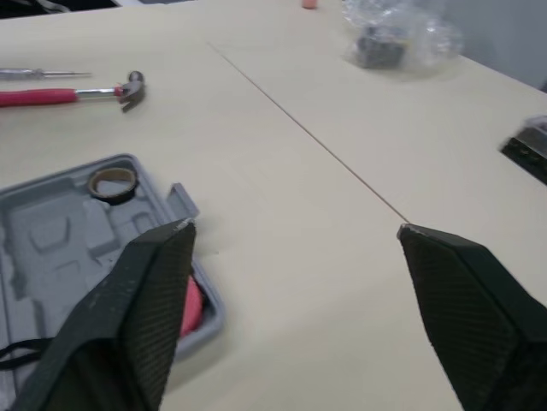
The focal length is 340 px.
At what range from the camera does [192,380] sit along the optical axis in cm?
20.2

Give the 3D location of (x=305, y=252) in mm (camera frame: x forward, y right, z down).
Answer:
(270, 26, 36)

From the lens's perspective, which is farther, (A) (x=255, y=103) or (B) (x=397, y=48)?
(B) (x=397, y=48)

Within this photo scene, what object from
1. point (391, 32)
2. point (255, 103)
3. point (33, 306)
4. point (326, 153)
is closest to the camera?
point (33, 306)

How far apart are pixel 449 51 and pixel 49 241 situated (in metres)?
0.570

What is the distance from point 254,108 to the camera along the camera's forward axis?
41.9 cm

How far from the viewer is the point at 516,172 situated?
0.359 metres

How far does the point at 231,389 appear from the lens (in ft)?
0.653

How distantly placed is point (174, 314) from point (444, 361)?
0.214 feet

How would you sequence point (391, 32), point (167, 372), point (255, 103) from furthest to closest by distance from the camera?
point (391, 32) > point (255, 103) > point (167, 372)

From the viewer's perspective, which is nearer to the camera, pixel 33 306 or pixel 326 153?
pixel 33 306

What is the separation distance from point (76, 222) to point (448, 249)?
0.923 ft

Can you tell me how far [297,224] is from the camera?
0.956ft

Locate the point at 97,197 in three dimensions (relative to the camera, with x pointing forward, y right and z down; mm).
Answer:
(280, -148, -9)

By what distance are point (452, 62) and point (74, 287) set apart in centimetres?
60.3

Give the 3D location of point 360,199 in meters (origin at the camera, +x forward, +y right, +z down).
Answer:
(0.316, 0.082, -0.007)

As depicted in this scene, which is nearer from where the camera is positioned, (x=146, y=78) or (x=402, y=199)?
(x=402, y=199)

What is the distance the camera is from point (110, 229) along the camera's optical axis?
255 mm

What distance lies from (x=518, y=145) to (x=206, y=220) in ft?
1.151

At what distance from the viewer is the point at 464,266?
69 mm

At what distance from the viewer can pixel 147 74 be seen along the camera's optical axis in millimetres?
464

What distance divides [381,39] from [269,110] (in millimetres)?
221

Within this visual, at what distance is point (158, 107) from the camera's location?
40.8cm
